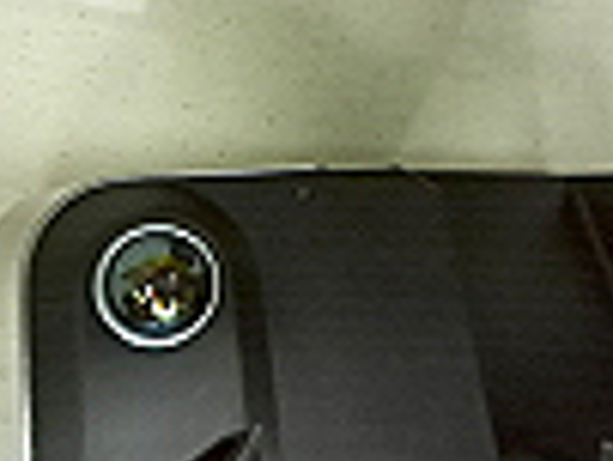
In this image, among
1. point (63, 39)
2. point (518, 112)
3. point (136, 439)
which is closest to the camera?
point (136, 439)

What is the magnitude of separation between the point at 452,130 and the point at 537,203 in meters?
0.317

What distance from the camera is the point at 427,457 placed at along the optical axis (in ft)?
0.929

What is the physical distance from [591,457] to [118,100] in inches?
19.84

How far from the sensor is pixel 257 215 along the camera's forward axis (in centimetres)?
27.9

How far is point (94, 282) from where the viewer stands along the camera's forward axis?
0.779 ft

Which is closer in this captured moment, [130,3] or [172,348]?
[172,348]

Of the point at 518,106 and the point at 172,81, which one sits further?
the point at 518,106

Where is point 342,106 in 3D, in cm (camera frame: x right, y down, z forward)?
(4.4, -14.9, 65.5)

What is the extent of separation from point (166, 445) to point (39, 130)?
0.378m

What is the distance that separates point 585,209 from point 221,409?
0.337 metres

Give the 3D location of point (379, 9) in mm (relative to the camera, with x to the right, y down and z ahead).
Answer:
(94, -286, 699)

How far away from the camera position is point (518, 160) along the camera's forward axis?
0.761 m

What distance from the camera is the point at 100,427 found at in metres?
0.234

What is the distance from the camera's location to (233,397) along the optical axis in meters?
0.256

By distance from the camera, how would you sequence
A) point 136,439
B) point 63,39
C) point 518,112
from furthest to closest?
point 518,112 → point 63,39 → point 136,439

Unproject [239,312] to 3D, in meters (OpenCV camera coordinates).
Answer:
(-0.031, 0.039, 0.264)

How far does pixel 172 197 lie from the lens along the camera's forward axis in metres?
0.260

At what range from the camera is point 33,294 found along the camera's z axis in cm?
23.3

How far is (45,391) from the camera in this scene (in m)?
0.229

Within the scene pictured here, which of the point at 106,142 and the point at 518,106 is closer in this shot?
the point at 106,142

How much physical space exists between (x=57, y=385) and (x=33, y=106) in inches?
14.52

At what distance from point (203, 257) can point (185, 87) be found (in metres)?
0.375
